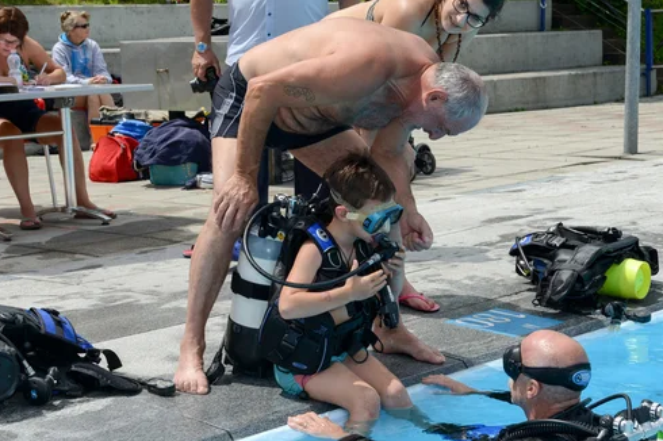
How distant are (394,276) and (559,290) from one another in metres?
1.09

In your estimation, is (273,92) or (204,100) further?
(204,100)

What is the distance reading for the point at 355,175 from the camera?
4.17m

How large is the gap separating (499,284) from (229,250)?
2036 mm

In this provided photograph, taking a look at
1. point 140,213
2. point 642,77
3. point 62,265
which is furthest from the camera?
point 642,77

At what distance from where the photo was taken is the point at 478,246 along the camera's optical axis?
707 centimetres

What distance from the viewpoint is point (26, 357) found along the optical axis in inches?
175

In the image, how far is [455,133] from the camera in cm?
419

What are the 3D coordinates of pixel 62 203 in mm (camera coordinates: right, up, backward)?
(-2235, 140, -9629)

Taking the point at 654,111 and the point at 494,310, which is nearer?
the point at 494,310

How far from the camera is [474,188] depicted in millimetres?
9784

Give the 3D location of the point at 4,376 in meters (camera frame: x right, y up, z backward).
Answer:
(-1.14, -0.55, -4.04)

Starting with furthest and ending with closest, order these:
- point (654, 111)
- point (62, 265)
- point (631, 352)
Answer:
point (654, 111)
point (62, 265)
point (631, 352)

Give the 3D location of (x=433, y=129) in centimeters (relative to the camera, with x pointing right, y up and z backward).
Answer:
(38, 34, -428)

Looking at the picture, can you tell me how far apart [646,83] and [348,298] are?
17616mm

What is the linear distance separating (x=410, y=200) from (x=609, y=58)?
1799 cm

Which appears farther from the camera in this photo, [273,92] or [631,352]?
[631,352]

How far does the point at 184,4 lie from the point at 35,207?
9.08m

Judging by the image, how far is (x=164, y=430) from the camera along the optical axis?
4.02 meters

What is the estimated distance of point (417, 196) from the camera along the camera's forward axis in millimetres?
9388

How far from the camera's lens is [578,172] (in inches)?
413

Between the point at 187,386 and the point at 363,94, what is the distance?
4.28 feet

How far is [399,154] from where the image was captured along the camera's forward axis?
191 inches
